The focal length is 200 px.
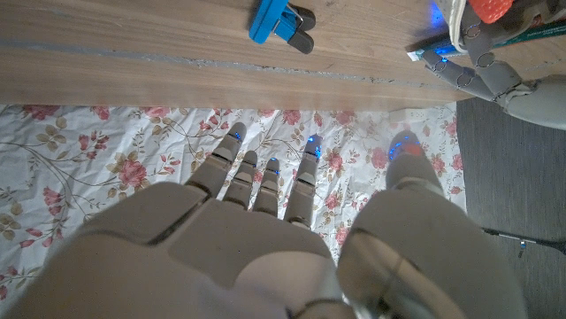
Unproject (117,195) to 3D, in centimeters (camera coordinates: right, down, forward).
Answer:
(-39.0, 6.1, 45.6)

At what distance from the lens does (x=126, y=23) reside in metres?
0.197

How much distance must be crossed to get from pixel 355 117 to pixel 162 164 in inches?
24.99

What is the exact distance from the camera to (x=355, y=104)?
634mm

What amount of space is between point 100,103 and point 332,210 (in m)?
0.654

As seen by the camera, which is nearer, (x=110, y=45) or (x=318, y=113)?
(x=110, y=45)

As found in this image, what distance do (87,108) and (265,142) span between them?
1.347 feet

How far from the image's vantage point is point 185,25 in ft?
0.678

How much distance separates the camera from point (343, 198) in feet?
2.228

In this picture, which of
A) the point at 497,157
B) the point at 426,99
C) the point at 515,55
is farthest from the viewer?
the point at 497,157

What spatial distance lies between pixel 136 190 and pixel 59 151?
155 mm

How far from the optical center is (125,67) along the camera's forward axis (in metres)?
0.279

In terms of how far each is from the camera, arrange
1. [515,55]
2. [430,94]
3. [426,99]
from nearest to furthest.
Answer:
[515,55], [430,94], [426,99]

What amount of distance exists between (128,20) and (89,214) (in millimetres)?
437

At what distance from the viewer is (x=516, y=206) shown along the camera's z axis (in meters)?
1.420

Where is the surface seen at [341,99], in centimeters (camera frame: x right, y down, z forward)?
(15.7, -17.6, 56.2)

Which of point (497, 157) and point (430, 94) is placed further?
point (497, 157)

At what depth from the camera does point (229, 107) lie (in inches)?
21.06

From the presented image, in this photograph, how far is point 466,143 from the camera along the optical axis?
1.274 metres

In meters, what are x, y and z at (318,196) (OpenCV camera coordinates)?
(0.108, 0.091, 0.659)

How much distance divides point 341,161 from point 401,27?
462mm

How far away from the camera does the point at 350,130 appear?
0.711 m

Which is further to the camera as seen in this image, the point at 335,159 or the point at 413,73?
the point at 335,159
